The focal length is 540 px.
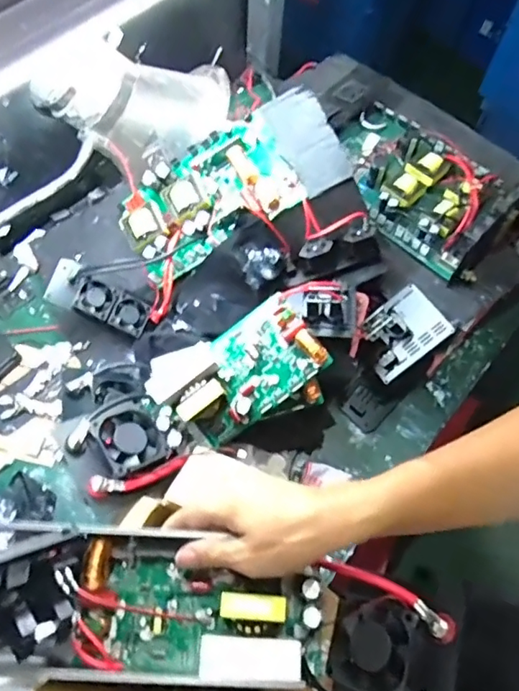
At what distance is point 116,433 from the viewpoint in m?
0.512

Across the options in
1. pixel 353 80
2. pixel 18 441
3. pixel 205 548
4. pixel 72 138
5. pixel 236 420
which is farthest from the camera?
pixel 353 80

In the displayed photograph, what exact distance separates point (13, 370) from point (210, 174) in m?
0.343

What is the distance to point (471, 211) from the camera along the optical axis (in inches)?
26.92

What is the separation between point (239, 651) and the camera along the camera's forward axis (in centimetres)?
39.2

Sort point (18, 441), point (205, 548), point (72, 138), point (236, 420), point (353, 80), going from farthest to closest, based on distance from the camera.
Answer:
1. point (353, 80)
2. point (72, 138)
3. point (18, 441)
4. point (236, 420)
5. point (205, 548)

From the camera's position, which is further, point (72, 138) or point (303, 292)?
point (72, 138)

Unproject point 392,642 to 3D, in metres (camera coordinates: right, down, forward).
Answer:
(0.094, 0.210, 0.380)

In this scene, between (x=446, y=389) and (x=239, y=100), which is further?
(x=239, y=100)

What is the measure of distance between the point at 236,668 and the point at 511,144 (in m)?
2.097

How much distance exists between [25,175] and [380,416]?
21.86 inches

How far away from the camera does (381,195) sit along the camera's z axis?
0.731m

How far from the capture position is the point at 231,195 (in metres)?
0.646

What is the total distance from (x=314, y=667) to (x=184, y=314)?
38.7cm

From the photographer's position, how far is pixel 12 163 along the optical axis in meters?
0.683

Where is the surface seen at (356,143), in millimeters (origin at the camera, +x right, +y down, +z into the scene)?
(146, -303, 805)

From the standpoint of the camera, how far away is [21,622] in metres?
0.362

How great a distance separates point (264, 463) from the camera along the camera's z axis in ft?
2.018

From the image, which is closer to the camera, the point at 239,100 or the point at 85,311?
the point at 85,311

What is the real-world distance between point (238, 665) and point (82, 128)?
610 millimetres

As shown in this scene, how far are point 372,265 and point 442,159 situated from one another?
209 mm

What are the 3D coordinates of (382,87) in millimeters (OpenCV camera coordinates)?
(194, -406, 847)

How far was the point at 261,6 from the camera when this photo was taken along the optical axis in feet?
2.770
